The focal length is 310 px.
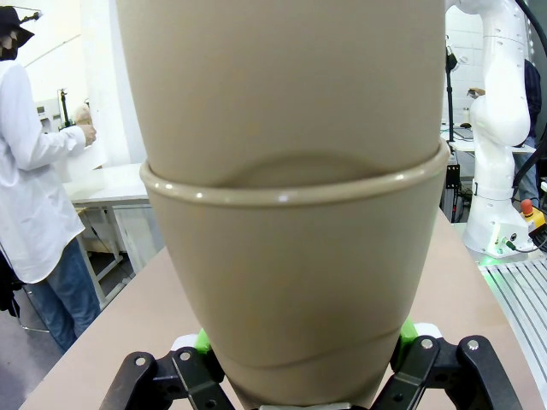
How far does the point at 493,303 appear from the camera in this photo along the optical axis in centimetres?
34.4

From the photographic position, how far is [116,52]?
1.63 meters

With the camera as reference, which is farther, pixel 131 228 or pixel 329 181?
pixel 131 228

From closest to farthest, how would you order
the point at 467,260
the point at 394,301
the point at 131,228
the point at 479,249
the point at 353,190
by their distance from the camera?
1. the point at 353,190
2. the point at 394,301
3. the point at 467,260
4. the point at 479,249
5. the point at 131,228

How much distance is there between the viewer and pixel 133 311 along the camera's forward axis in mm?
440

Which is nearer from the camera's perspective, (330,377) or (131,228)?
(330,377)

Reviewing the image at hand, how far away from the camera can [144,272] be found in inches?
21.72

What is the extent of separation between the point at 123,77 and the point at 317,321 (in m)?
2.14

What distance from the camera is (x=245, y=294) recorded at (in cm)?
6.9

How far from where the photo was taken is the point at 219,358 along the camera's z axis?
93 millimetres

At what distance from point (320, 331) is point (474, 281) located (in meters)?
0.45

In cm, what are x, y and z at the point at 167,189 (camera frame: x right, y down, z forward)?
(-2.2, -0.5, 6.2)

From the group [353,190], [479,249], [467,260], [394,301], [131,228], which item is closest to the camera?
[353,190]

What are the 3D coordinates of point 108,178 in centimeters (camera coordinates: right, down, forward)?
(-77.9, -15.6, 132.9)

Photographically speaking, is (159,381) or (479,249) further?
(479,249)

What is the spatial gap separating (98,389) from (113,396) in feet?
1.04

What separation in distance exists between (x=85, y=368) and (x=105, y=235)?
2400 millimetres

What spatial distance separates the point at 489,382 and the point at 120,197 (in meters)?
1.27

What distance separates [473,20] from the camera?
2.36m

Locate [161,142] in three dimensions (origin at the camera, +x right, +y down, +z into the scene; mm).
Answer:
(-23, -14, 59)

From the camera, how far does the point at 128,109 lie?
5.990ft

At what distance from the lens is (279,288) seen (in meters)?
0.07

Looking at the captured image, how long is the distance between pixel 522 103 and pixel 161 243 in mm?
2153
